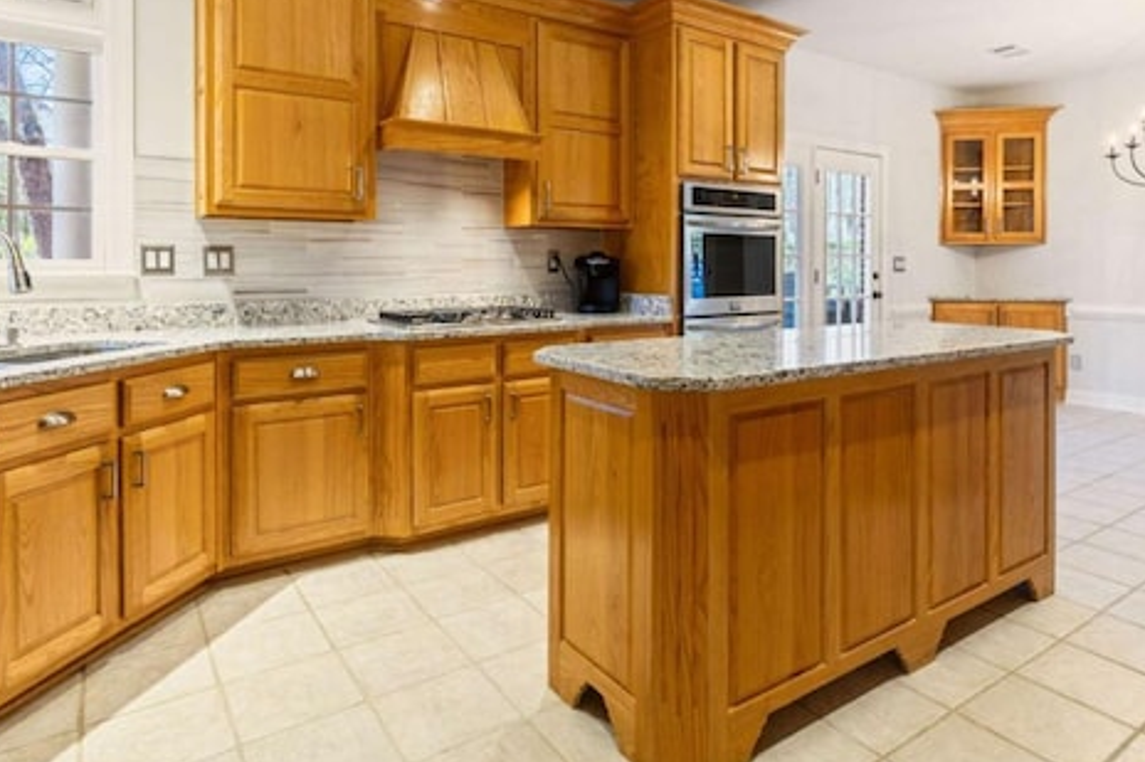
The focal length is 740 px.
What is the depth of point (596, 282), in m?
3.850
